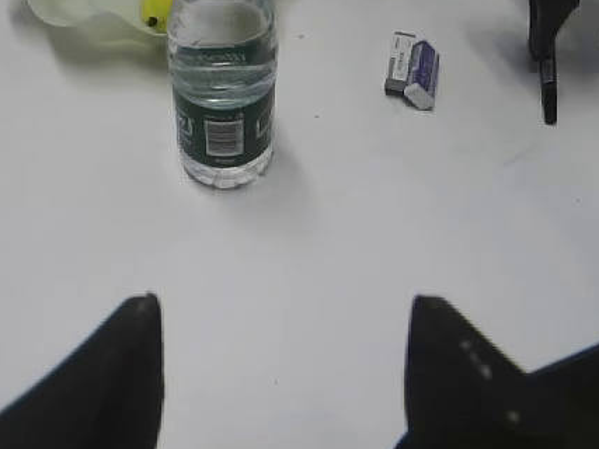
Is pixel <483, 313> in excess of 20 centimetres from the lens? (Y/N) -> Y
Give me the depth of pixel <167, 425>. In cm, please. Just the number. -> 34.5
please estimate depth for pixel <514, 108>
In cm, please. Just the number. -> 47.0
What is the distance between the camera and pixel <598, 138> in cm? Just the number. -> 45.9
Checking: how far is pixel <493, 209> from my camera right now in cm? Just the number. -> 42.4
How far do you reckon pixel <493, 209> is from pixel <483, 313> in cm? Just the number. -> 7.0
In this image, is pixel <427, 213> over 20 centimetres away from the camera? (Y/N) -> Y
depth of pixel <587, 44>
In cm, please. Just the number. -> 50.7
